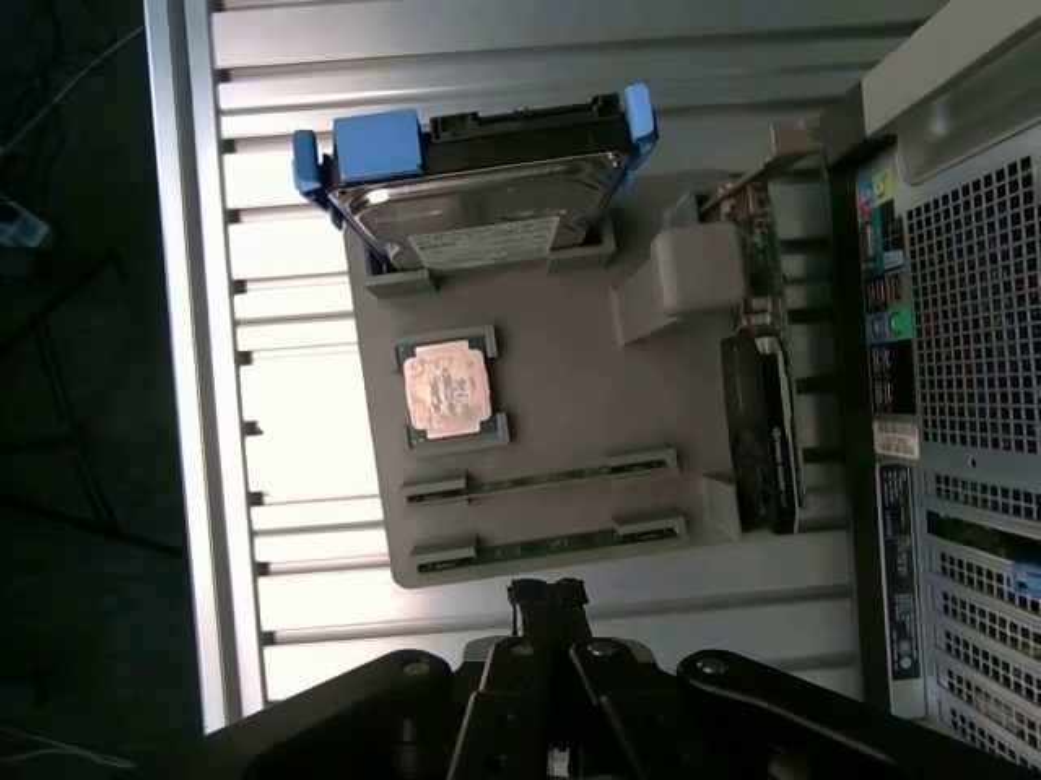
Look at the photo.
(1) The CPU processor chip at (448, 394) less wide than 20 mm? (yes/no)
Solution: No.
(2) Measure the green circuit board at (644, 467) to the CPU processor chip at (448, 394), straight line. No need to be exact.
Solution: That's roughly 110 mm.
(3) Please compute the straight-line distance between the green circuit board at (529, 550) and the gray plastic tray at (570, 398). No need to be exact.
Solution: Roughly 85 mm.
